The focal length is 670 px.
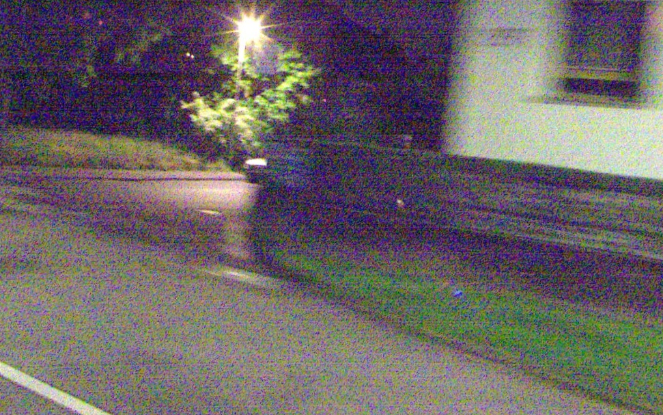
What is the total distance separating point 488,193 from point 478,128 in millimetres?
1728

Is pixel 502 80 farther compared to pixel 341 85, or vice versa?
pixel 341 85

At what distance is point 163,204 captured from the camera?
15.7 meters

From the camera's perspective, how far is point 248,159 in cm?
3033

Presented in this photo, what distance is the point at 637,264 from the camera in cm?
693

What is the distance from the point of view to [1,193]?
47.0 ft

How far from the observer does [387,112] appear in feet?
45.6

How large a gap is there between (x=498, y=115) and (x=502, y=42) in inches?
38.1

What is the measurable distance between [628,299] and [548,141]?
256 centimetres

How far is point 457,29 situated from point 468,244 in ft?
42.4

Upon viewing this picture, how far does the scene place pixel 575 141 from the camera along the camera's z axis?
8.61m

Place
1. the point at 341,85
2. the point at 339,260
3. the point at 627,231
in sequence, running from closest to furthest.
the point at 627,231 → the point at 339,260 → the point at 341,85

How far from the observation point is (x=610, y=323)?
674cm

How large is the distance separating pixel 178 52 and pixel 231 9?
13.5 ft

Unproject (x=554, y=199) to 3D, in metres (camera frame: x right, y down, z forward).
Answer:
(2.46, -0.08, 7.39)

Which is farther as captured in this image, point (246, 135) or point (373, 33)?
point (373, 33)

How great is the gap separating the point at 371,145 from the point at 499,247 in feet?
11.1

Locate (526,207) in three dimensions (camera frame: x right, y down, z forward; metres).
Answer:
(2.19, 0.00, 7.53)

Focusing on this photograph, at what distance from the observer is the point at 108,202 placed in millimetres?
14796

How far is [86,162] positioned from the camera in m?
22.8

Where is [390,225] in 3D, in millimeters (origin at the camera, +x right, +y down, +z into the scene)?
(724, 201, 8233)

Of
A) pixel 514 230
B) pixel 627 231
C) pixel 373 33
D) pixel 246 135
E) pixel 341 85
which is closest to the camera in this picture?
pixel 627 231

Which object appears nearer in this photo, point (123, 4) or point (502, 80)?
point (502, 80)
